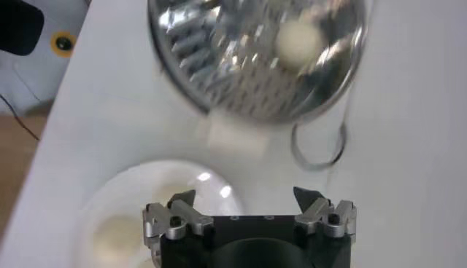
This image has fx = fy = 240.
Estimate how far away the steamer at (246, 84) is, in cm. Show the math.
Physical size ≈ 23.8 cm
Opposite edges: (175, 84), (349, 84)
Apparent size = 349 − 175 = 174 px
Depth = focal length × physical size ÷ apparent size = 240 × 23.8 ÷ 174 = 32.8 cm
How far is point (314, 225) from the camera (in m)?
0.151
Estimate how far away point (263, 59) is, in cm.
36.9
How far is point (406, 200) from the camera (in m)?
0.677
